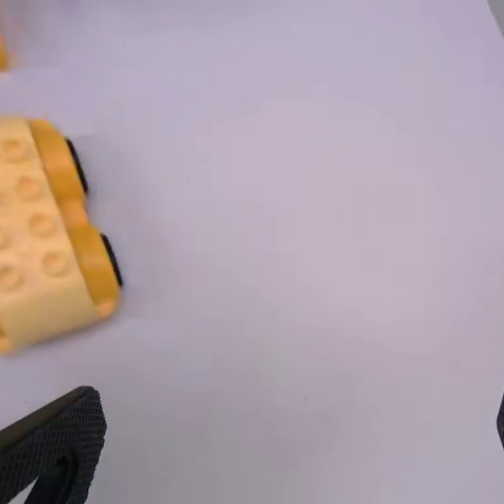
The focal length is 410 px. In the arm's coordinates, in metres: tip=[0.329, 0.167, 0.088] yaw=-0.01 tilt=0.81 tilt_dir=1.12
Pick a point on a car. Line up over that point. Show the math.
Car: at (28, 232)
Spot straight below the gripper: (197, 386)
Error right in the image ≈ -0.076 m
Error up in the image ≈ 0.059 m
Image right, in the arm's axes = (cos(yaw), sin(yaw)) = (cos(-0.01), sin(-0.01)) = (1.000, -0.010)
Image up, in the arm's axes = (-sin(yaw), cos(yaw)) = (0.010, 1.000)
Move = error right × image right + error up × image up = -0.076 × (1.000, -0.010) + 0.059 × (0.010, 1.000) = (-0.075, 0.060) m
Target = tip + move = (0.329, 0.167) + (-0.075, 0.060) = (0.254, 0.227) m
Distance to move = √((-0.075)² + 0.060²) = 0.096 m
Already lined up (within 0.02 m)? 0.096 ≥ 0.02, so no
